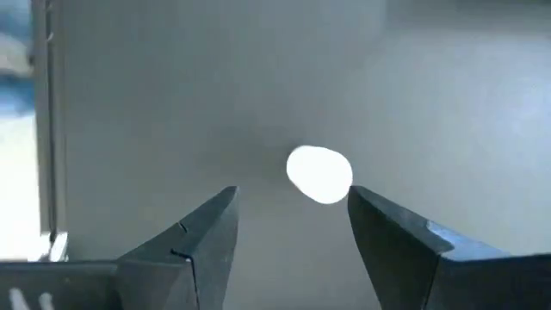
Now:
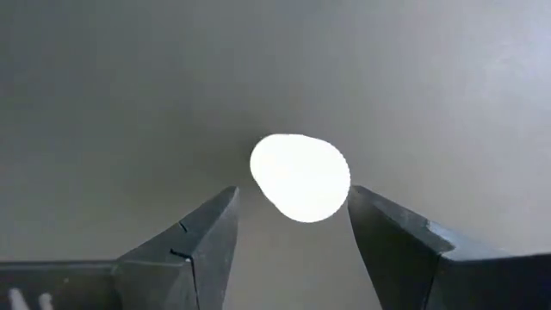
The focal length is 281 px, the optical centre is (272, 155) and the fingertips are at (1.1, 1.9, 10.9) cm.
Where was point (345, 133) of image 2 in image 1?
[357, 151]
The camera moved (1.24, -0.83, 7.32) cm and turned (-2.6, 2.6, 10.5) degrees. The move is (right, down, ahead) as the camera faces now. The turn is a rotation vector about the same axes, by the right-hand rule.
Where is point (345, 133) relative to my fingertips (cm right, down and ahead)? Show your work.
Match in image 1: (357, 151)
Lens distortion: small
Corrected for the turn = (357, 151) rotated by (2.6, -2.6, -10.5) degrees = (340, 124)
Parallax in y = 124 - 133 = -9 px, too small to triangulate
Estimated depth ≈ 16.9 cm
Right of the camera = (x - centre x) · depth / focal length = (345 - 272) · 16.9 / 281 = 4.4 cm
Down from the camera = (y - centre y) · depth / focal length = (133 - 155) · 16.9 / 281 = -1.3 cm
From the fingertips = (right, down, depth) - fingertips = (4.4, -1.3, 16.9) - (1.1, 1.9, 10.9) = (3.3, -3.2, 6.0) cm
Between the fingers? no
